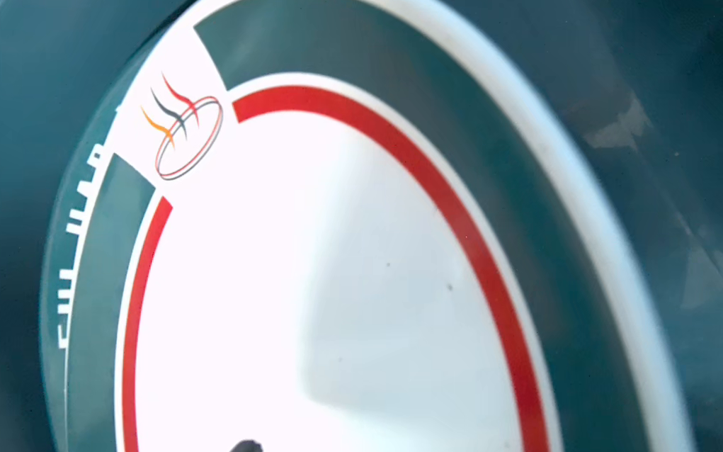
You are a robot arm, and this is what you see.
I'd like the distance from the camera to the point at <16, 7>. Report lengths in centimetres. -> about 13.3cm
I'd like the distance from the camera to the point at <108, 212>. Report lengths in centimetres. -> about 15.9cm
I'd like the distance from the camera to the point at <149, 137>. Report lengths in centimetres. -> about 14.7cm
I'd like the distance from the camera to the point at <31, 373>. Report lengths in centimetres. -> about 18.5cm
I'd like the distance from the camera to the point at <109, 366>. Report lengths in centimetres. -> about 16.4cm
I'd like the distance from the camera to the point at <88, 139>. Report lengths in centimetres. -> about 16.2cm
